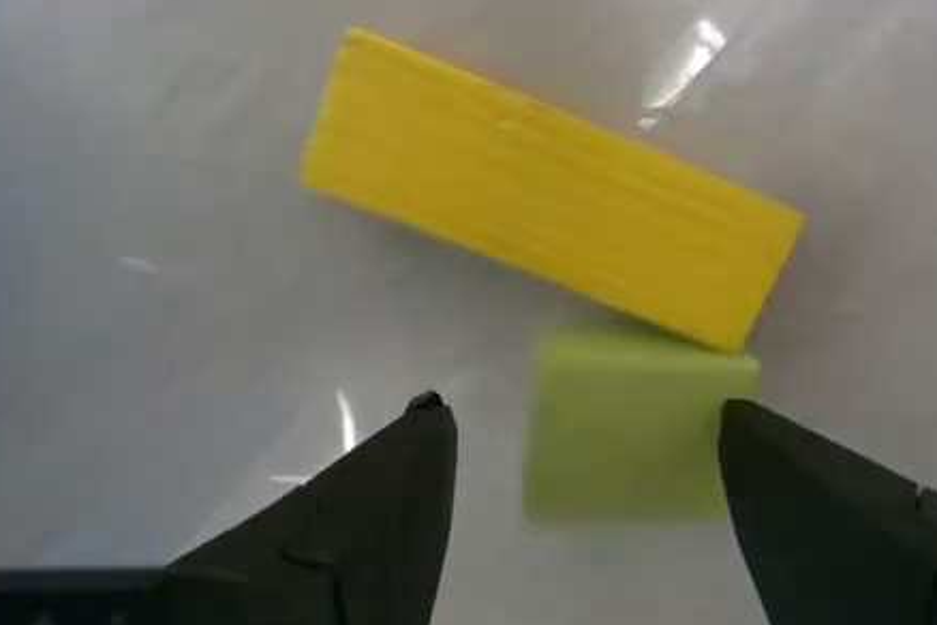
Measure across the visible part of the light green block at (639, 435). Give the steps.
Actual size ≈ 2.9 cm
Edges: (629, 518), (653, 338)
Size in pixels = √((653 - 629)² + (518 - 338)²) = 182 px
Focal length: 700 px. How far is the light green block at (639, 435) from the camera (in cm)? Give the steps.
Distance from the camera = focal length · actual size / size in pixels = 700 · 2.9 / 182 = 11.2 cm
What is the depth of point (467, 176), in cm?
9.9
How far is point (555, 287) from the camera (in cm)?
11.9
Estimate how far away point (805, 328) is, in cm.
12.3
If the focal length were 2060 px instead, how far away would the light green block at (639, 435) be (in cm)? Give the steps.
Distance from the camera = focal length · actual size / size in pixels = 2060 · 2.9 / 182 = 32.8 cm
